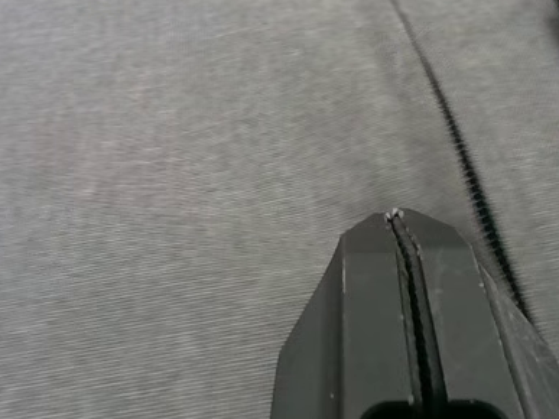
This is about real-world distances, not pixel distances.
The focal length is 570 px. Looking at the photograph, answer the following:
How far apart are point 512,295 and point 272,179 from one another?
4.8 centimetres

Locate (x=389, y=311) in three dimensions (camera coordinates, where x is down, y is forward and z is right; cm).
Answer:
(1.2, 6.5, 1.3)

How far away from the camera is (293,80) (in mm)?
120

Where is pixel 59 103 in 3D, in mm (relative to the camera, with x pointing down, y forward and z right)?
(-23, 127, -47)

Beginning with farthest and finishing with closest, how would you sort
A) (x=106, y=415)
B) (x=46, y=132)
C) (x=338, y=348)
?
(x=46, y=132)
(x=106, y=415)
(x=338, y=348)

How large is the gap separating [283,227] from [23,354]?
45mm

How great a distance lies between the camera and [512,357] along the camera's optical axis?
61 millimetres

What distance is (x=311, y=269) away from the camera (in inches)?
3.51

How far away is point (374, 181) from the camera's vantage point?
0.323 ft

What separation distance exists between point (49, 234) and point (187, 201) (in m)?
0.03

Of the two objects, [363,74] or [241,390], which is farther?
[363,74]

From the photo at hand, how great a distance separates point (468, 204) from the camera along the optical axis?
0.09 m

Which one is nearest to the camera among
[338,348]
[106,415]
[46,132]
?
[338,348]

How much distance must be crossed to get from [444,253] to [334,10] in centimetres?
8.4

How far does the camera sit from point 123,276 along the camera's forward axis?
0.10m

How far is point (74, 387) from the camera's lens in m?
0.09

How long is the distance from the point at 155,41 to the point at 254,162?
0.05 m

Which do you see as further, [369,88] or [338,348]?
[369,88]

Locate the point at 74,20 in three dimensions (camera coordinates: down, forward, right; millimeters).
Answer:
(-47, 145, -50)

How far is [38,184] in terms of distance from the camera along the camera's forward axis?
0.12m

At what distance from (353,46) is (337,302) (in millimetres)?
74

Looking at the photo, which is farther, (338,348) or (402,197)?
(402,197)

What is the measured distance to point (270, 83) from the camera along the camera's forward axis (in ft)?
0.40
